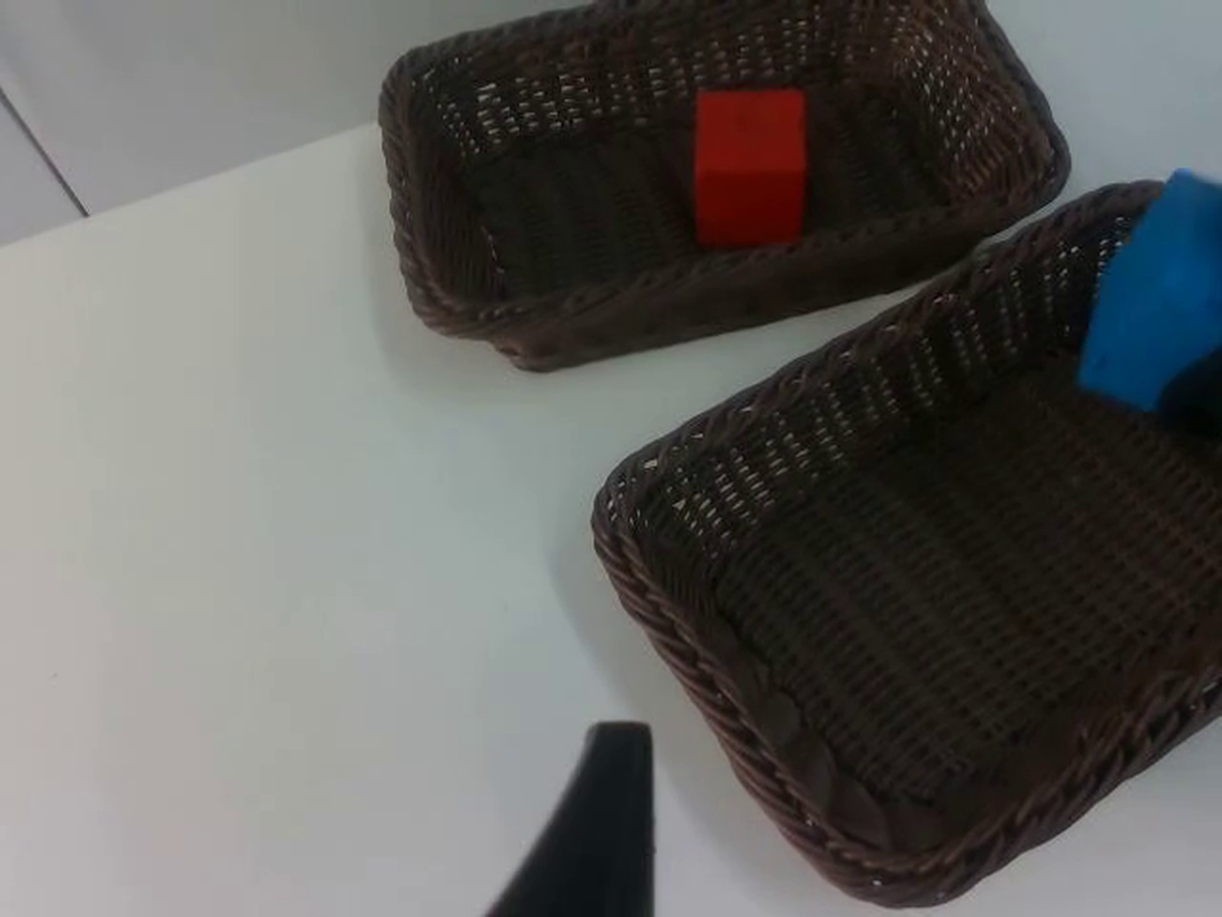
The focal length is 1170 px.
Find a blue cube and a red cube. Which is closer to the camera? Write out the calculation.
Blue cube: pixel (1154, 319), depth ≈ 34.5 cm
Red cube: pixel (747, 165), depth ≈ 52.3 cm
Comparison: 34.5 < 52.3
Answer: blue cube
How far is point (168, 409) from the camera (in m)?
0.57
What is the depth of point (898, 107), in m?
0.60
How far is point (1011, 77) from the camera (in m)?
0.54
